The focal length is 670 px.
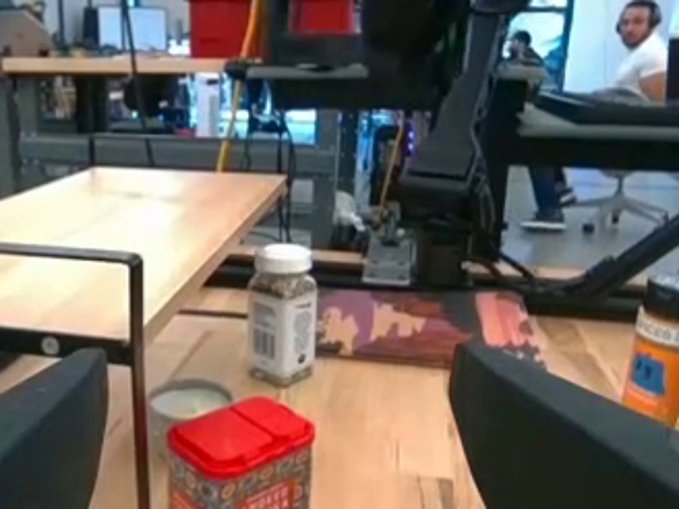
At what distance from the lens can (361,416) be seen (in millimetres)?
501

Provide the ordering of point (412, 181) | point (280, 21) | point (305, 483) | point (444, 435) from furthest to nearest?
point (280, 21), point (412, 181), point (444, 435), point (305, 483)

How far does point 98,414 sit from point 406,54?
1.676 ft

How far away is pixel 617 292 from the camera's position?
0.758 m

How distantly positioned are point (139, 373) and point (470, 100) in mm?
547

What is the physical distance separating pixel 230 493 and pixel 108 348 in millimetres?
92

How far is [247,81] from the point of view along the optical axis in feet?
3.789

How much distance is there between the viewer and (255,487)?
30.2 centimetres

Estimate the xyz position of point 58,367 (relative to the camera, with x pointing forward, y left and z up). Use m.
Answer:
(0.089, 0.039, -0.016)

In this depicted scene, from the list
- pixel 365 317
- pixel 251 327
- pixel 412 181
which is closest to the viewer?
pixel 251 327

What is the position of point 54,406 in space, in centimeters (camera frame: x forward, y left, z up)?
(7.6, 3.4, -1.8)

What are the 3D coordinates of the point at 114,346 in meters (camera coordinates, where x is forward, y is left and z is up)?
(0.249, 0.087, -0.036)

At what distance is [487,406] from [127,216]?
389 millimetres

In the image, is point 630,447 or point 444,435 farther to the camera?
point 444,435

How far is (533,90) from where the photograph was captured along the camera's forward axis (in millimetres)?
1097

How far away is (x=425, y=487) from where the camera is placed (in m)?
0.426

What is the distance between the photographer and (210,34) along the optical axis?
218.9cm

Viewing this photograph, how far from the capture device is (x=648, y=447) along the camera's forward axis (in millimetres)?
75

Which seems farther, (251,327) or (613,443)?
(251,327)

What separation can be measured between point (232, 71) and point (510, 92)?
1.530 feet

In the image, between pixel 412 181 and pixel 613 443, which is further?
pixel 412 181

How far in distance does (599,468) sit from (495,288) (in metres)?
0.702

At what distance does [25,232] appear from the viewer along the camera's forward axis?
15.70 inches
